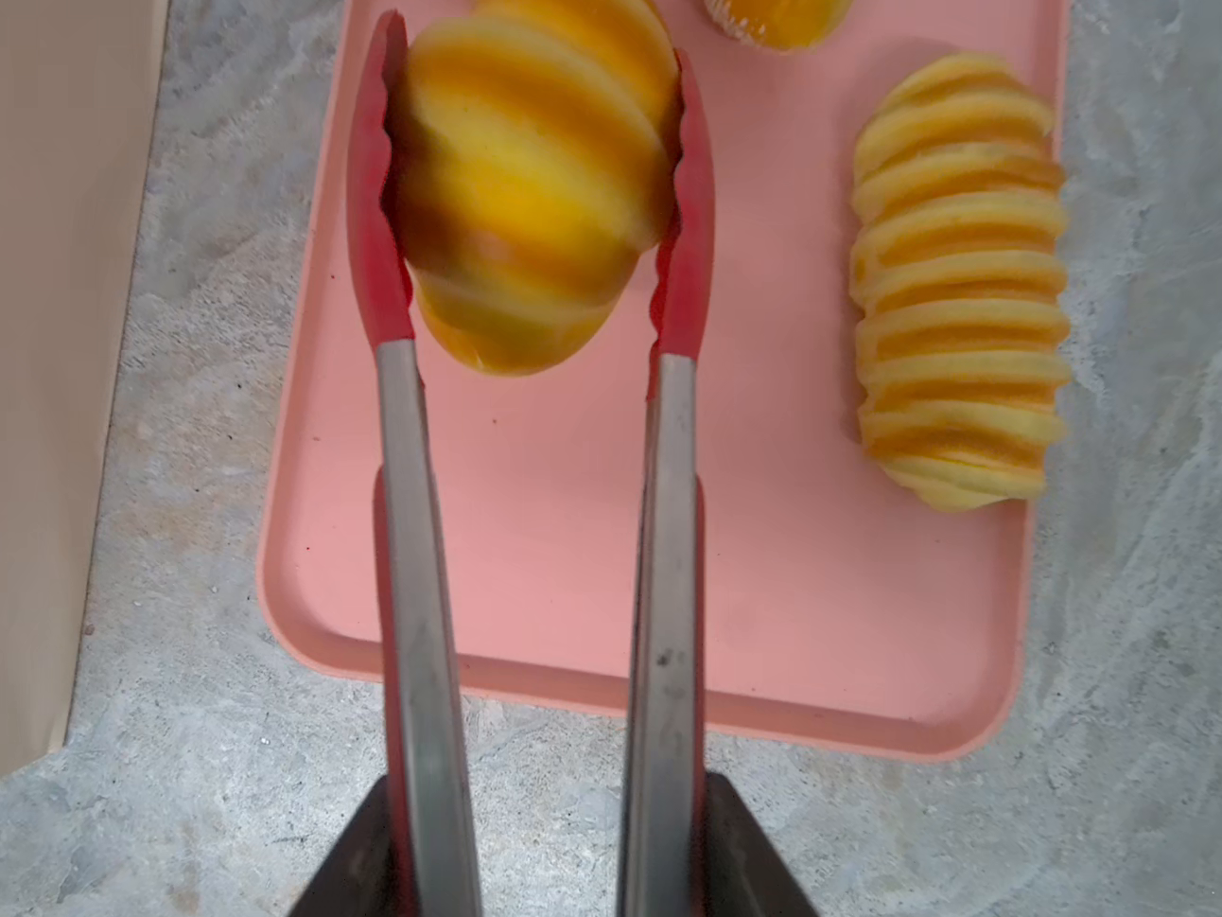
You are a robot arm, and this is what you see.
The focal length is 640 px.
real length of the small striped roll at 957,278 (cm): 14.3
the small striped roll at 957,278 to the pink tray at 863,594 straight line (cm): 10.6
